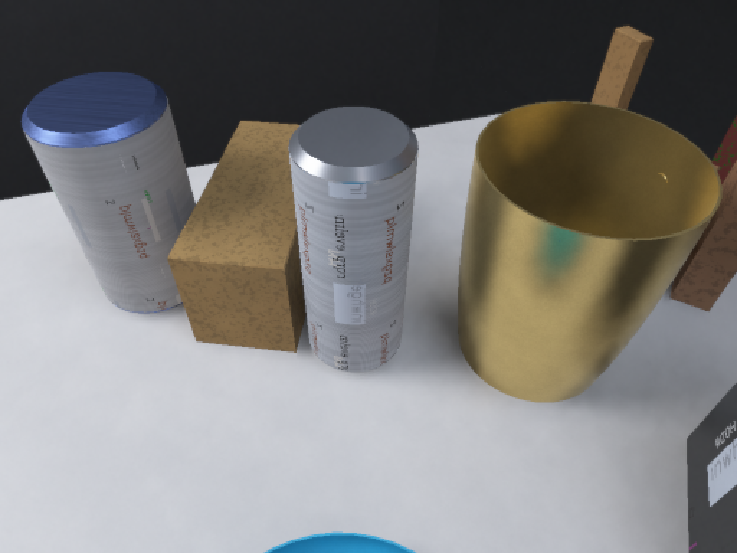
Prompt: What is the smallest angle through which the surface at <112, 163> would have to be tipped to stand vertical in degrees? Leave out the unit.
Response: 0

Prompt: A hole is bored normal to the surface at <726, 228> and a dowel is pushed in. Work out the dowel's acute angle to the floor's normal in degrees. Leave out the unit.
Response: 90

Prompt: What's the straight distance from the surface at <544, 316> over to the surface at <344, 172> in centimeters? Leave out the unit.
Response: 10

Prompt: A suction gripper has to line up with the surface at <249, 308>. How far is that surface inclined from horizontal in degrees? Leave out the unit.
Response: 90

